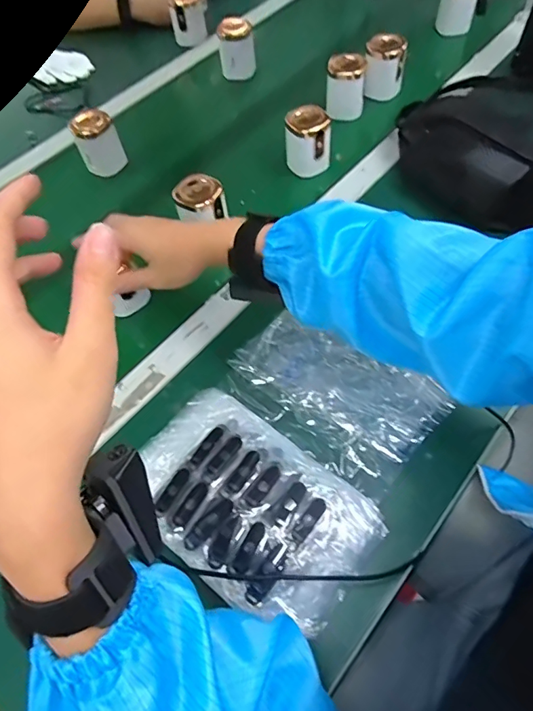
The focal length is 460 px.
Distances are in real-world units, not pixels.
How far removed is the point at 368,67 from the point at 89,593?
787 millimetres

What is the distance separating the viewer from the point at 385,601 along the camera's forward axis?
0.408m

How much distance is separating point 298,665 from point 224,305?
1.212 ft

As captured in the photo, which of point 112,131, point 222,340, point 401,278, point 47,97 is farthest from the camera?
point 47,97

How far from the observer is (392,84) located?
728 mm

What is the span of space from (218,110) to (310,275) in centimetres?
82.3

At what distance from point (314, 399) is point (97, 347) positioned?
283 mm

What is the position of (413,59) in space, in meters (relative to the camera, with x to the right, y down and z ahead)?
(0.299, -0.602, 0.926)

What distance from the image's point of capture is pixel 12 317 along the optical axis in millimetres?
200

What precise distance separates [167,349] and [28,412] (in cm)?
32.9

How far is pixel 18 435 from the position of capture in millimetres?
190

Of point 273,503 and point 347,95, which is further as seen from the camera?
point 347,95

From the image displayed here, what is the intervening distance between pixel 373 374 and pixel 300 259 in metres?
0.160

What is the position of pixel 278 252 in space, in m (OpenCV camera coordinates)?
(0.010, -0.088, 0.392)

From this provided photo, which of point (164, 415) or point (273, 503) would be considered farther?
point (164, 415)

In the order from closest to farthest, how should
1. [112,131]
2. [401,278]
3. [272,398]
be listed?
[401,278]
[272,398]
[112,131]

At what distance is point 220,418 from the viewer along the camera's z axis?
44.0 cm

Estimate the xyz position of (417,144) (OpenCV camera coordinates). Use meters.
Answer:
(0.202, -0.283, 0.611)

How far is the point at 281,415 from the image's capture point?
0.452 metres

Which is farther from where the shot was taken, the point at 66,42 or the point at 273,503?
the point at 66,42

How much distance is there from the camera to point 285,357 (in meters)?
0.496

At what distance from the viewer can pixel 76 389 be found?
20.4 cm

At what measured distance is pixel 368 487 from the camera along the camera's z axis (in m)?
0.410
